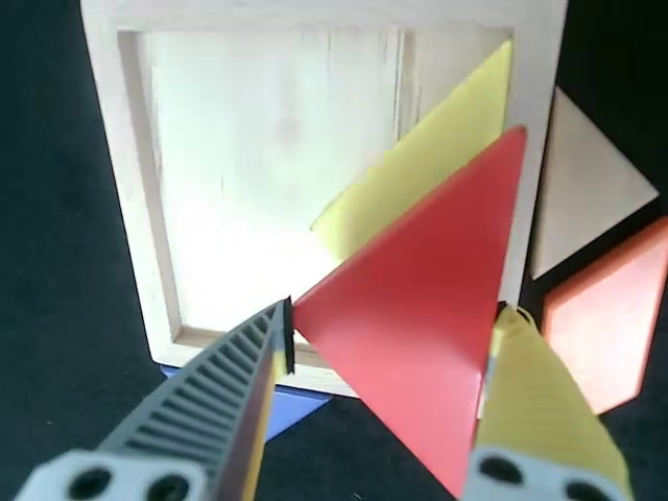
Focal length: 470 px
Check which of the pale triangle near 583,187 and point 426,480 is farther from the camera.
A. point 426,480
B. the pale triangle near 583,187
A. point 426,480
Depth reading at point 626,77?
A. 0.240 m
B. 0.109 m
B. 0.109 m
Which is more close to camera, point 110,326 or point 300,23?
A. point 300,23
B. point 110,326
A. point 300,23
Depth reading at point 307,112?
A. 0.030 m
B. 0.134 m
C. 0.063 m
B. 0.134 m
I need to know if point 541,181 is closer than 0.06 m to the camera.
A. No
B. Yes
A. No
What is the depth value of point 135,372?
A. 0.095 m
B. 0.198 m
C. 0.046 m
B. 0.198 m
